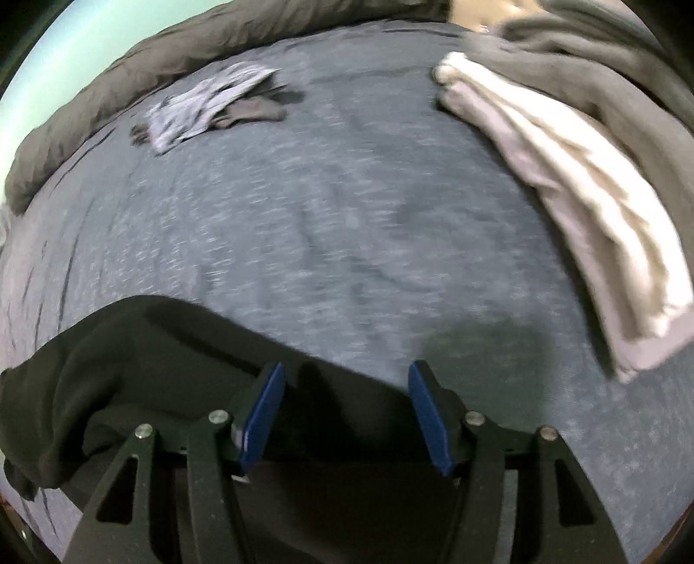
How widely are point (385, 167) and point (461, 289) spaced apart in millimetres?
122

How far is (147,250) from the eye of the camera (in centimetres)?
20.7

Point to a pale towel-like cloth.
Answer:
(564, 186)

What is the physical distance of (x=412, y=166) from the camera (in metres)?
0.200

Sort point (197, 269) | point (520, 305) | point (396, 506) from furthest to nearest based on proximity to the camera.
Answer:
point (197, 269) > point (520, 305) > point (396, 506)

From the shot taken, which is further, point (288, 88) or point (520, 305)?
point (288, 88)

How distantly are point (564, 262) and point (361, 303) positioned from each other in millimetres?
152

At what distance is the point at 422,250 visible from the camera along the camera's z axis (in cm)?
16.8

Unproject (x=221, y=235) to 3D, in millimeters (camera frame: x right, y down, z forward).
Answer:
(-104, -54, 202)

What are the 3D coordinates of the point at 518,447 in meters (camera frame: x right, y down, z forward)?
(0.055, 0.047, 0.062)

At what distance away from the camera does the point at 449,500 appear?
0.342 ft

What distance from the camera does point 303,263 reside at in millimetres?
181

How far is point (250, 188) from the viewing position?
0.709ft

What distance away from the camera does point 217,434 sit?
6.6 centimetres

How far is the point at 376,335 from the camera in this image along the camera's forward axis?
0.153 m

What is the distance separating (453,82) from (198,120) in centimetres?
33.0

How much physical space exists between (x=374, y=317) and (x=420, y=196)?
10.1 cm

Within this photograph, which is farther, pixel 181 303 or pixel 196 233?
pixel 196 233
